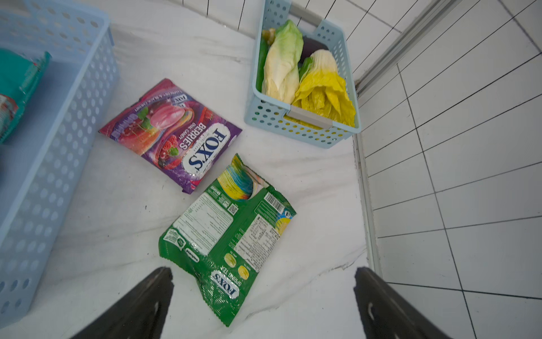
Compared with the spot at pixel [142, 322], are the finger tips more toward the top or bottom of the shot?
The finger tips are closer to the top edge than the spot at pixel [142, 322].

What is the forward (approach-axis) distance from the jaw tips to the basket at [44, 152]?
Close to 9.4 cm.

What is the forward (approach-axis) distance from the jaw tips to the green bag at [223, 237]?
Close to 12.9 cm.

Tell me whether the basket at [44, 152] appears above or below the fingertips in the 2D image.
The basket at [44, 152] appears above the fingertips in the 2D image.

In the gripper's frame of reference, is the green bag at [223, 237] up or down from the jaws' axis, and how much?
Shift 10.4 cm down.

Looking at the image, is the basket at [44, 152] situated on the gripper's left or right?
Left, as far as I can tell.

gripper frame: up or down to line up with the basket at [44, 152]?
It's up.

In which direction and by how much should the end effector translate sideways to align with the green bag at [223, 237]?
About 5.6 cm to the left, I think.

